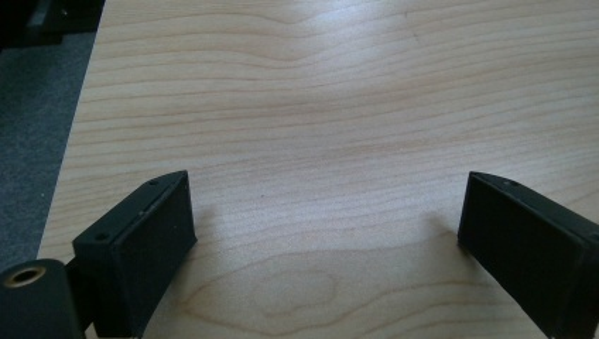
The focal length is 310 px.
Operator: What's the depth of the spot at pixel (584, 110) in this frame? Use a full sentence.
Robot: From the lens, the spot at pixel (584, 110) is about 123 millimetres away.
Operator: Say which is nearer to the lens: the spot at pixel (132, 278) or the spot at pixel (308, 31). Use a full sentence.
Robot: Between the spot at pixel (132, 278) and the spot at pixel (308, 31), the one more in the foreground is the spot at pixel (132, 278).
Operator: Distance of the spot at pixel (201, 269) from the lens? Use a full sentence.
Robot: The picture puts the spot at pixel (201, 269) at a depth of 95 millimetres.
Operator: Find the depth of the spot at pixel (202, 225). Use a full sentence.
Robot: The camera is separated from the spot at pixel (202, 225) by 102 millimetres.
